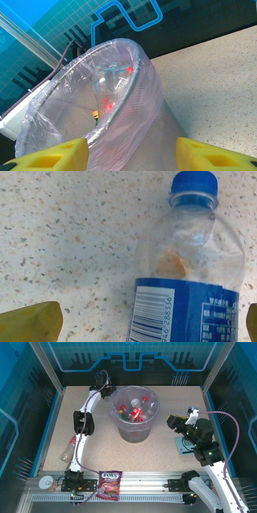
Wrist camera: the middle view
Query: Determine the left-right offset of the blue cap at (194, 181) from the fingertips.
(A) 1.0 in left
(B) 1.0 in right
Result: B
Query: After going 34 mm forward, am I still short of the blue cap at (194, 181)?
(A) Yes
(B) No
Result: A
